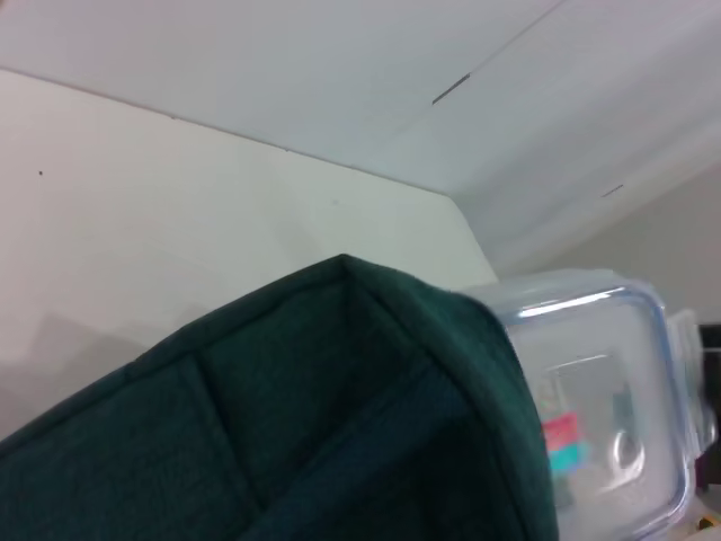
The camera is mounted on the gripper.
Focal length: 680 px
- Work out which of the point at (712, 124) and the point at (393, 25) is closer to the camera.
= point at (393, 25)
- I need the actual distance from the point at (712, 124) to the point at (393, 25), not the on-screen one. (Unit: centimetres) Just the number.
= 79.4
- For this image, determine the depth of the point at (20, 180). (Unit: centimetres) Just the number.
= 35.0
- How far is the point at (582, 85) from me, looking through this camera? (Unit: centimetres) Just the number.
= 71.2
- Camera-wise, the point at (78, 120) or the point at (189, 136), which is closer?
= point at (78, 120)
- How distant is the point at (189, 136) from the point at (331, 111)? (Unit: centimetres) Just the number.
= 12.4
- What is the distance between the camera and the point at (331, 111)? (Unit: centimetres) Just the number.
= 55.4
